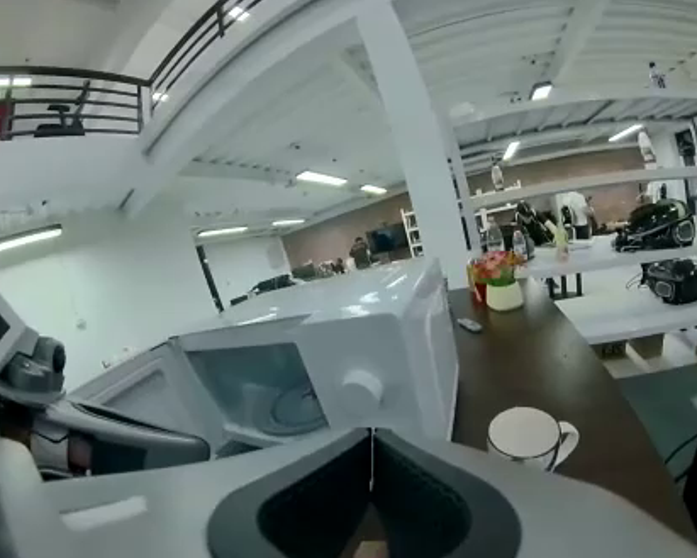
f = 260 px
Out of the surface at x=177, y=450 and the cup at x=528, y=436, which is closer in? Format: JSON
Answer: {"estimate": "surface at x=177, y=450"}
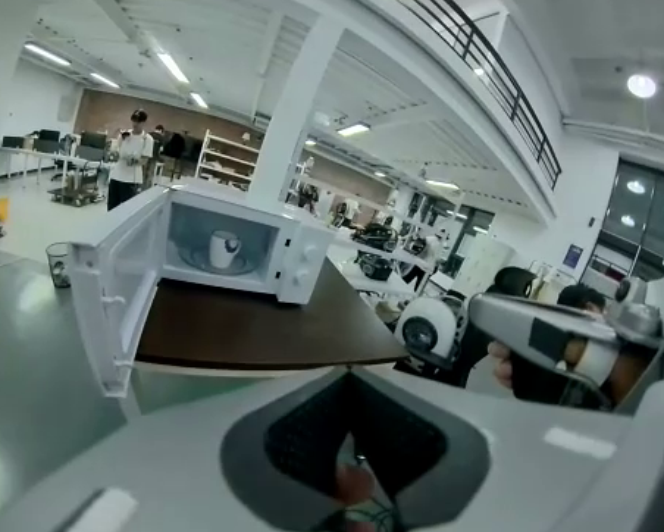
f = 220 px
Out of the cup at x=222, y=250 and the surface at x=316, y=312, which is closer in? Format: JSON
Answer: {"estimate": "cup at x=222, y=250"}
